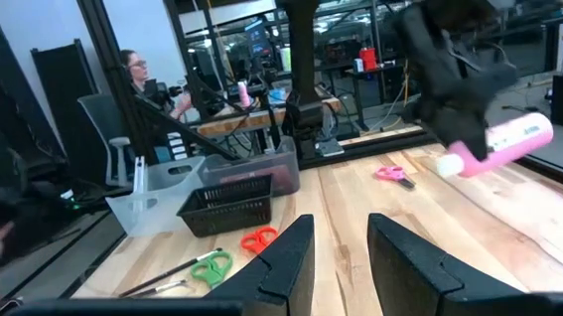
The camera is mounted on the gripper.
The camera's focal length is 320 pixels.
Operator: Someone behind the camera is looking at the green scissors at <206, 271>. Which way should they turn their head to see the pink paint bottle at <517, 137>, right or left? Answer in JSON.
Robot: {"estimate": "right"}
Operator: A vertical line starts at the photo's centre and slides sideways. To reach a side edge without ever crossing the pink paint bottle at <517, 137>, which way should it slide, left or right? Answer in JSON.
Robot: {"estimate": "left"}
